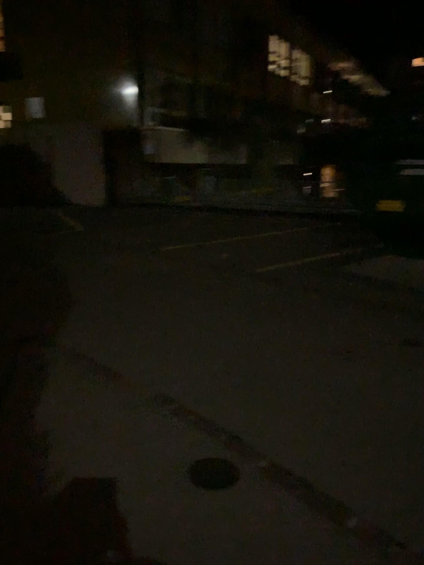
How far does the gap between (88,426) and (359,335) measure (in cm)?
290

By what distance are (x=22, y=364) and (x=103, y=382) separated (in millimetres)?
803

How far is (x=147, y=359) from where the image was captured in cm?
393

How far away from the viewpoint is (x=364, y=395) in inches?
133

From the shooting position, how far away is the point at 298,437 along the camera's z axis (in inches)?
111

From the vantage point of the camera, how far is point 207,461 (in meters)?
2.56

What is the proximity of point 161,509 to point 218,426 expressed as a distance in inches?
31.9

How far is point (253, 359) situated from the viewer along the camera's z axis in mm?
3979

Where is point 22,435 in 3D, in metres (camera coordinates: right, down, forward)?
(-1.10, 0.92, 2.74)

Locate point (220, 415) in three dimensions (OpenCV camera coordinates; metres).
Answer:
(0.06, 0.90, 3.05)

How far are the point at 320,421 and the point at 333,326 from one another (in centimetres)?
206

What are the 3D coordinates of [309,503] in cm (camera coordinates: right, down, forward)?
(47, 109, 226)

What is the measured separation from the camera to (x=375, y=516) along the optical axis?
219 cm

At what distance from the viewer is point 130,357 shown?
3.96 m

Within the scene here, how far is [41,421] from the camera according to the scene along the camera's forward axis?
2.89 metres

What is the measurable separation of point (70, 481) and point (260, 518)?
94cm

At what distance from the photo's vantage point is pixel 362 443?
9.09 feet
